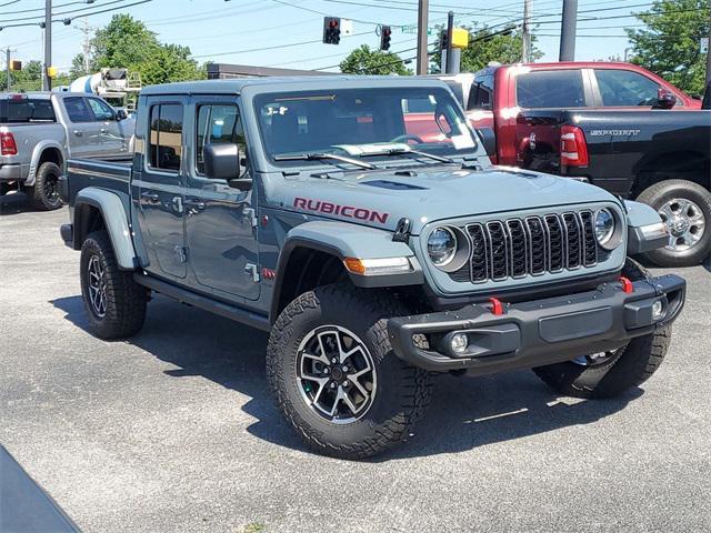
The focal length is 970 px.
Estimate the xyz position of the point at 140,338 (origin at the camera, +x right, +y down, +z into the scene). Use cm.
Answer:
(-163, 54, 734)

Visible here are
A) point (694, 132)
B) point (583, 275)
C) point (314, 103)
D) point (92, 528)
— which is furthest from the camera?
point (694, 132)

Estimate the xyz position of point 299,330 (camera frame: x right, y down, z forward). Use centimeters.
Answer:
(-28, 31, 474)

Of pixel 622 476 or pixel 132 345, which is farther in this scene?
pixel 132 345

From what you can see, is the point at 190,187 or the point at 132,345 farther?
the point at 132,345

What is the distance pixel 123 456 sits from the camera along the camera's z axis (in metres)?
4.82

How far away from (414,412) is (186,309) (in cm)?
426

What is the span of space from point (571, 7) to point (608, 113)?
7.90 metres

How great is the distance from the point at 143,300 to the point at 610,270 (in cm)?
360

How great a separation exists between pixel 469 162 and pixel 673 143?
162 inches

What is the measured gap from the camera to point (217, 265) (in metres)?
5.82

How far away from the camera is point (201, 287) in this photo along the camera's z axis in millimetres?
6055

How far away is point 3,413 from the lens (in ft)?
18.2

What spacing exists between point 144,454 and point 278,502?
3.09 ft

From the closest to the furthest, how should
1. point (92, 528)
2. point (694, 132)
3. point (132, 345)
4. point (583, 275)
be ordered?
point (92, 528) < point (583, 275) < point (132, 345) < point (694, 132)

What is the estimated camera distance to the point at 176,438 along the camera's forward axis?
16.7ft

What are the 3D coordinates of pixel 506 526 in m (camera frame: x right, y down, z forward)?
(0.61, 1.06, 3.94)

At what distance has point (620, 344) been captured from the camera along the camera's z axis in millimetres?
4754

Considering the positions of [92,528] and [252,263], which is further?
[252,263]

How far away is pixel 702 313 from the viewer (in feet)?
25.3

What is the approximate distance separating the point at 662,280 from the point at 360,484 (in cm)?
189

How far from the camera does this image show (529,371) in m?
6.20

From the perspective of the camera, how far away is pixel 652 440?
492cm
